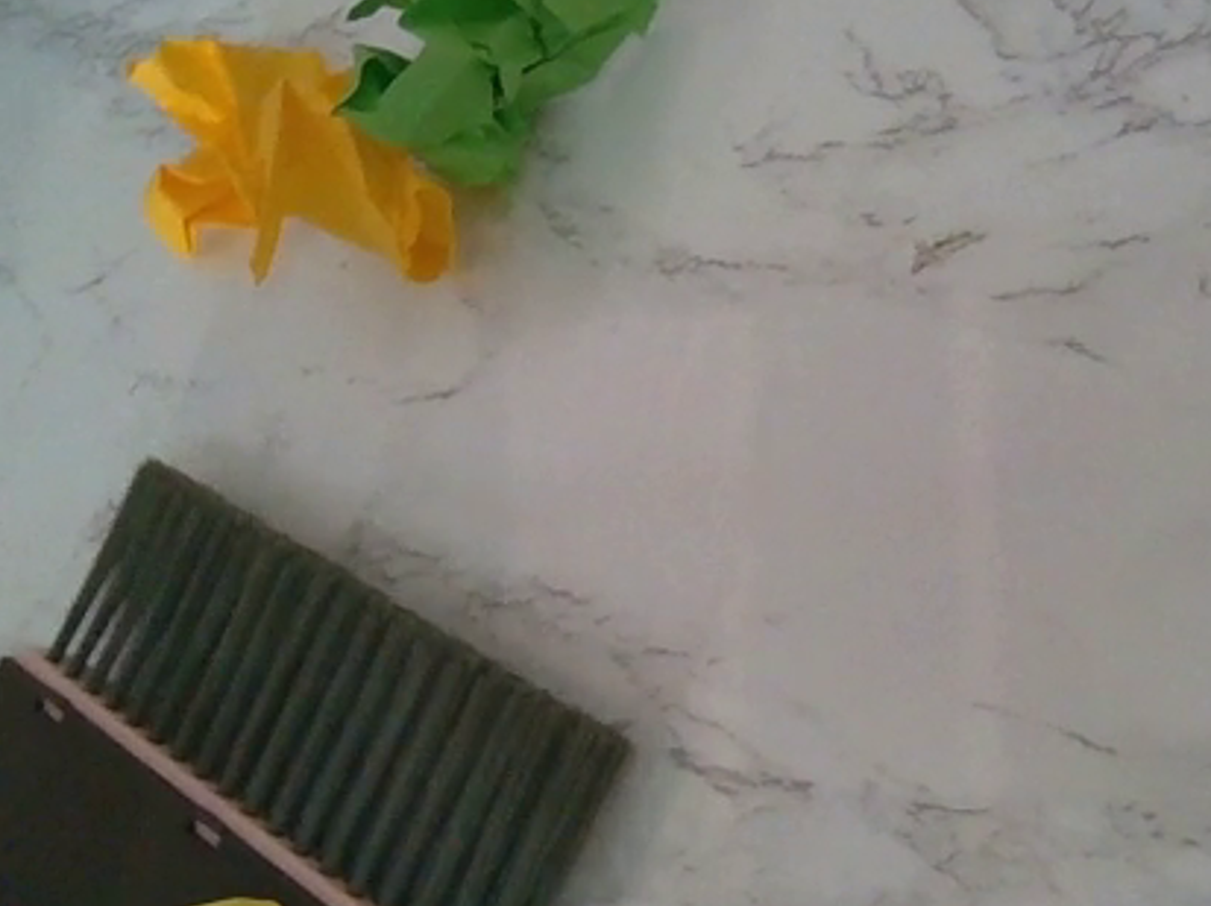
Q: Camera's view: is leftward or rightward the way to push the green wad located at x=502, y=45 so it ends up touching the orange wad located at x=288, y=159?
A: leftward
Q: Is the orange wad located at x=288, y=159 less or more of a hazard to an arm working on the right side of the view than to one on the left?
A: less
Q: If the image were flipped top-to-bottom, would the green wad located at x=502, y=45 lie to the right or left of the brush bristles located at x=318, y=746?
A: right
